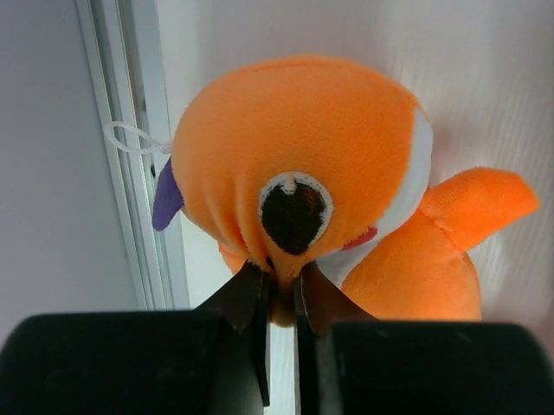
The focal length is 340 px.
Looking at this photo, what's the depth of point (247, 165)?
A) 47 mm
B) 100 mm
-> B)
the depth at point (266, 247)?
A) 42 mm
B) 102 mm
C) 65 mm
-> B)
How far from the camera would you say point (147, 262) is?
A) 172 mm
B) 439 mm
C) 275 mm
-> C)
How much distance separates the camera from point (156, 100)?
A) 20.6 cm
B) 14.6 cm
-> A)
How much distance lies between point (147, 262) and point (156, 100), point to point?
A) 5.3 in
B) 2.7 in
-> A)
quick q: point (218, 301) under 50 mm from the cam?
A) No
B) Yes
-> A)
